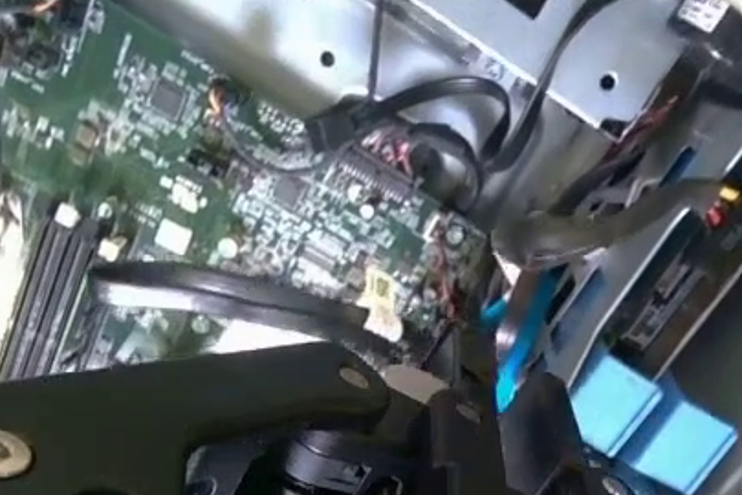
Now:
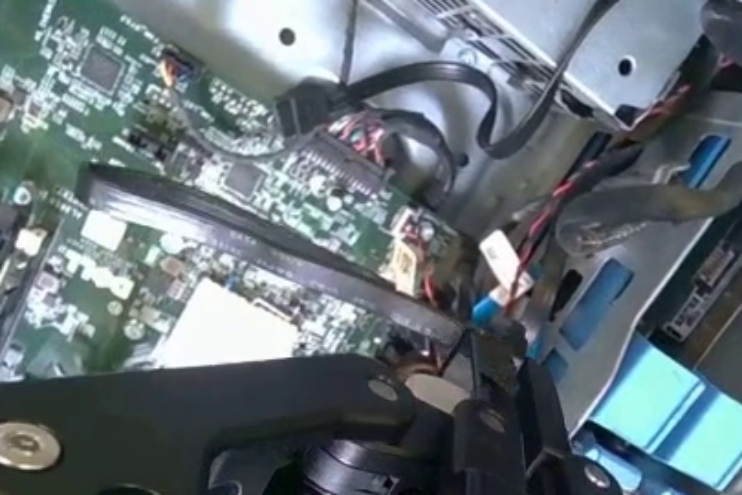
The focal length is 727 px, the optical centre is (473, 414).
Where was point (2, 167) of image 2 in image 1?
[91, 186]
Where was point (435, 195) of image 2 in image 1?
[464, 200]
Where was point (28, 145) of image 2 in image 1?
[110, 167]
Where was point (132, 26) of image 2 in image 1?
[191, 60]
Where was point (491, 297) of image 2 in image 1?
[504, 299]
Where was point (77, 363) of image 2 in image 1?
[155, 352]
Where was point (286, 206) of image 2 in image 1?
[327, 213]
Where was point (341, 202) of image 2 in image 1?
[375, 210]
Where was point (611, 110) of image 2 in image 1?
[595, 124]
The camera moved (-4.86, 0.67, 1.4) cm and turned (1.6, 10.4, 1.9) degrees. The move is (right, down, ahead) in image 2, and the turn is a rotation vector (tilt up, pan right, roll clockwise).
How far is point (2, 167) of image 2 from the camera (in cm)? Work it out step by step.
Match in image 1: (91, 186)
Lens distortion: small
With the camera's turn undone = (91, 186) rotated by (-1.6, -10.4, -1.9) degrees = (-101, 198)
Parallax in x = -101 - 2 = -103 px
Pixels from centre = -101 - 473 = -574 px
Depth = (focal length * move right - pixels from centre * move ahead) / parallax = (727 * (-4.86) - (-574) * 1.4) / (-103) = (-3533.22 - (-803.6)) / (-103) = -2729.62 / (-103) = 26.5 cm
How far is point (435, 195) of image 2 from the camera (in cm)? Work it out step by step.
Match in image 1: (464, 200)
Lens distortion: small
With the camera's turn undone = (464, 200) rotated by (-1.6, -10.4, -1.9) degrees = (324, 221)
Parallax in x = 324 - 435 = -111 px
Pixels from centre = 324 - 473 = -149 px
Depth = (focal length * move right - pixels from centre * move ahead) / parallax = (727 * (-4.86) - (-149) * 1.4) / (-111) = (-3533.22 - (-208.6)) / (-111) = -3324.62 / (-111) = 30.0 cm
